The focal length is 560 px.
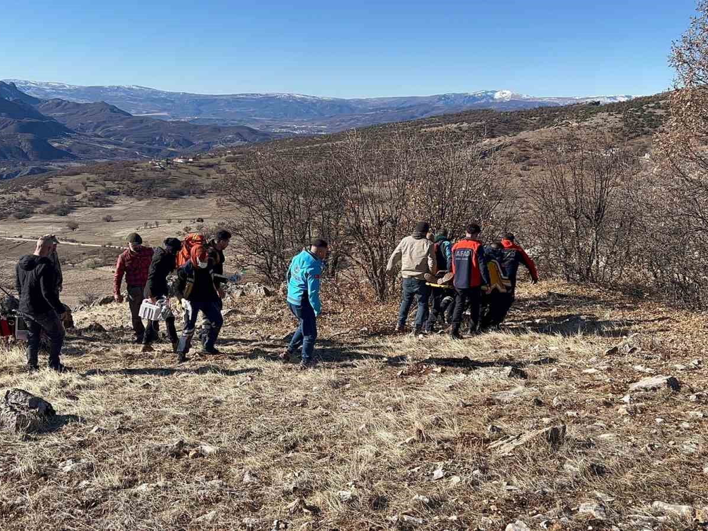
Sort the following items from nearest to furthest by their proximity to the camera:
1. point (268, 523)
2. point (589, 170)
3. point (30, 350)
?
point (268, 523)
point (30, 350)
point (589, 170)

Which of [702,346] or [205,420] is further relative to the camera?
[702,346]

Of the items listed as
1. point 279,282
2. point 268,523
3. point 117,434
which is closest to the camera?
point 268,523

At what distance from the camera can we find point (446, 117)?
7538 cm

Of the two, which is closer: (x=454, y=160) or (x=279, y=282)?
(x=454, y=160)

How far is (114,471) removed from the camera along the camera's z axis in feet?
13.4

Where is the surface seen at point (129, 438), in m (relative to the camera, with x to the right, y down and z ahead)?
(-1.81, 1.40, 4.72)

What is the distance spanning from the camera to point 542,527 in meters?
3.01

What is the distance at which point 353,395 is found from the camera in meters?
5.68

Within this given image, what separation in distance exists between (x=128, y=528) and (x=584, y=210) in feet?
39.1

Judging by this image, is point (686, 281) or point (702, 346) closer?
point (702, 346)

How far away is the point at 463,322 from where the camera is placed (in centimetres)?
891

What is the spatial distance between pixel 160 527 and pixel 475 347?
4793 millimetres

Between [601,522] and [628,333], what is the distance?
16.7 feet

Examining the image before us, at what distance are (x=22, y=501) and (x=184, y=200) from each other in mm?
62818

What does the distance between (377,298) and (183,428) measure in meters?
7.14

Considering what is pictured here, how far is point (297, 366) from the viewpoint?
6.88 metres

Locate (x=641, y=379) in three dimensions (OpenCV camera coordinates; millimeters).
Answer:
(2859, 1132, 5424)

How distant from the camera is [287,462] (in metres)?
4.13

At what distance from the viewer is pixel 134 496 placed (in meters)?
3.75

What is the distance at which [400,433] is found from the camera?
14.7 ft

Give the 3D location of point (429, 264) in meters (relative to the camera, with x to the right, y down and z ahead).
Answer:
(1.04, -0.02, 7.73)

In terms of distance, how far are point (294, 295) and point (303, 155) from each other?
16729 millimetres
